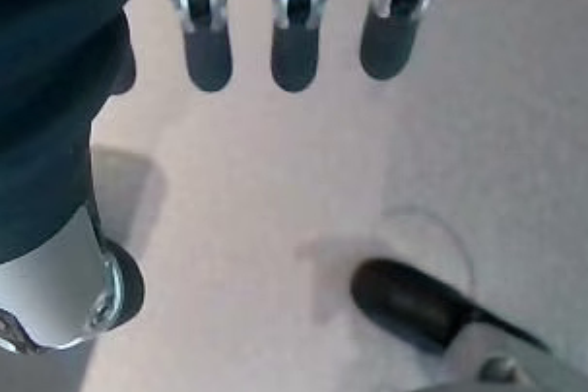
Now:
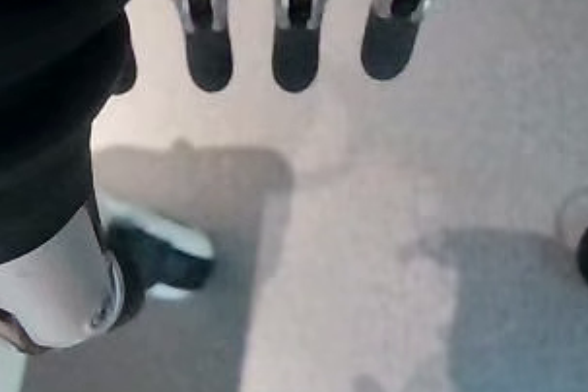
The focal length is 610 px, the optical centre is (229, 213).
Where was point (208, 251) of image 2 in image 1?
hidden
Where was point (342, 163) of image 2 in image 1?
[204, 184]
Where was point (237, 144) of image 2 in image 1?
[121, 149]
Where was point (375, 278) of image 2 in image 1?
[214, 277]
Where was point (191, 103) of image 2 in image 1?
hidden
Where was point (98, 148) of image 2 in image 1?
out of view
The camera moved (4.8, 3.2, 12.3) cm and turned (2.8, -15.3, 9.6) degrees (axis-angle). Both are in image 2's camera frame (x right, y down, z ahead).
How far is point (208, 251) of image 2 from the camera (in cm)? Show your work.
In image 1: hidden, so can't triangulate
Depth by eye ≈ 54.5 cm
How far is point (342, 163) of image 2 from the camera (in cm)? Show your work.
In image 1: (204, 184)
Lens distortion: small
With the camera's turn undone = (204, 184) rotated by (-2.8, 15.3, -9.6) degrees = (366, 204)
Disparity in y = 204 - 163 = 41 px
Pixels from centre = 204 - 213 = -9 px
Depth = (focal length × move down - pixels from centre × move ahead) / disparity = (610 × 3.2 - (-9) × 12.3) / 41 = (1952 - (-110.7)) / 41 = 2062.7 / 41 = 50.3 cm
